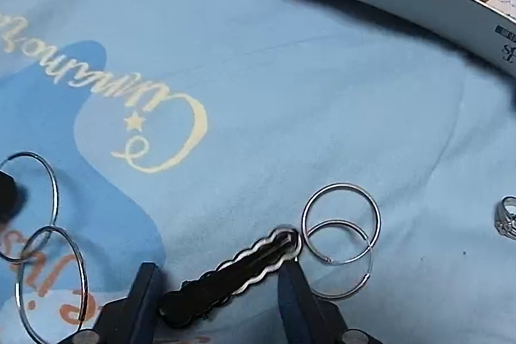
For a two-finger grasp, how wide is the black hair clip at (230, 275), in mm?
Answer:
12 millimetres
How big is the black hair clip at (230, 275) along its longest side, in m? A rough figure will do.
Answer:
0.05 metres
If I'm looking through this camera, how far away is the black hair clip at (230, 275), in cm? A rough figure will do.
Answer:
11 centimetres
